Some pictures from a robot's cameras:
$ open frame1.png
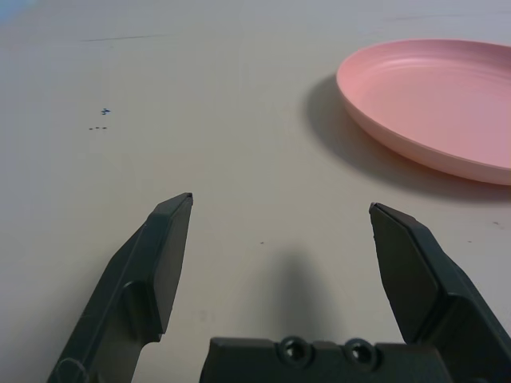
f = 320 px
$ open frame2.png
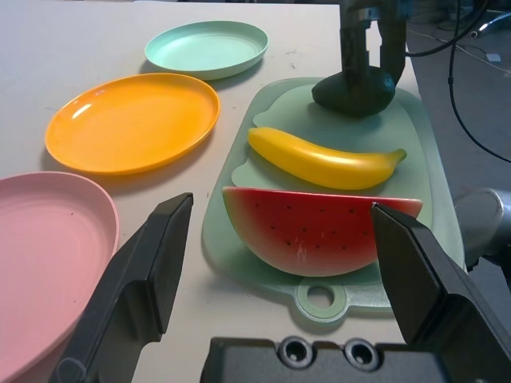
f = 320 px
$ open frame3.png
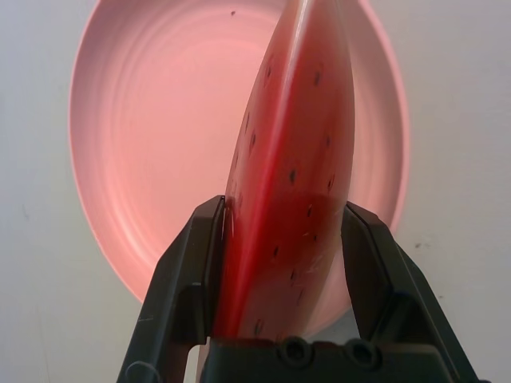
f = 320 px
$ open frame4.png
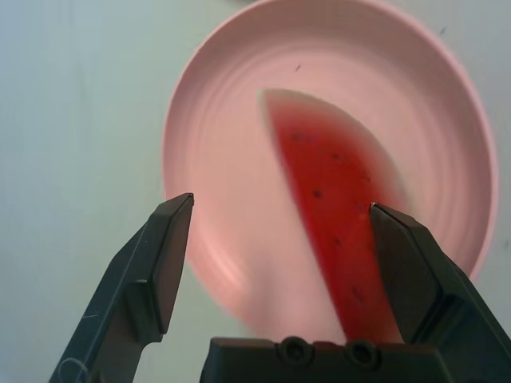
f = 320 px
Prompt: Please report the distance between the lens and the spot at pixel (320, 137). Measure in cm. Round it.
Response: 18 cm.

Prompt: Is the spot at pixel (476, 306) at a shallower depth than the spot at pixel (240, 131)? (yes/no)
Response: Yes.

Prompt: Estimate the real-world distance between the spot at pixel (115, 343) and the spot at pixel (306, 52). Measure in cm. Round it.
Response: 17 cm.

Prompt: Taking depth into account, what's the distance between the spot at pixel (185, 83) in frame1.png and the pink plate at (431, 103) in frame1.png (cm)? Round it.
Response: 21 cm.

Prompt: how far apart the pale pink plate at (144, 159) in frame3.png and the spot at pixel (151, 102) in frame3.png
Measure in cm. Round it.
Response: 4 cm.

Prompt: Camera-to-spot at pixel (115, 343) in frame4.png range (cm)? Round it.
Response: 7 cm.

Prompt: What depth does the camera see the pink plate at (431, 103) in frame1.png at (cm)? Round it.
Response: 24 cm.

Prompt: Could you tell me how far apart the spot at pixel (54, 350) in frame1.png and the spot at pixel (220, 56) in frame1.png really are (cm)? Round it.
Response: 28 cm.

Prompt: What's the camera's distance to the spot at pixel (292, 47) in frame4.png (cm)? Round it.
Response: 18 cm.

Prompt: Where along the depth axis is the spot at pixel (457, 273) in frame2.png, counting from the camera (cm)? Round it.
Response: 8 cm.

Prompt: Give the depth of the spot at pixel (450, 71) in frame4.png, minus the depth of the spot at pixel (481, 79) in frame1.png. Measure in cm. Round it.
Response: -13 cm.

